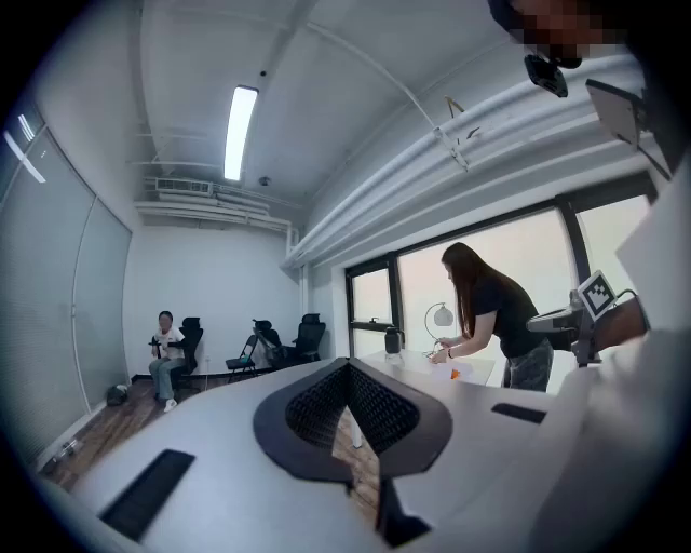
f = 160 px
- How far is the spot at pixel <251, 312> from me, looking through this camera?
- 100.9 inches.
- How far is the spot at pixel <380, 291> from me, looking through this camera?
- 81.3 inches.
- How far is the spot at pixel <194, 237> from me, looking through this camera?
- 84.8 inches.
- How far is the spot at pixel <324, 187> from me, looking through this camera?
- 94.8 inches.
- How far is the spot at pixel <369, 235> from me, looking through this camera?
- 71.2 inches.
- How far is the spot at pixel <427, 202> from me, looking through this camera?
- 49.1 inches.
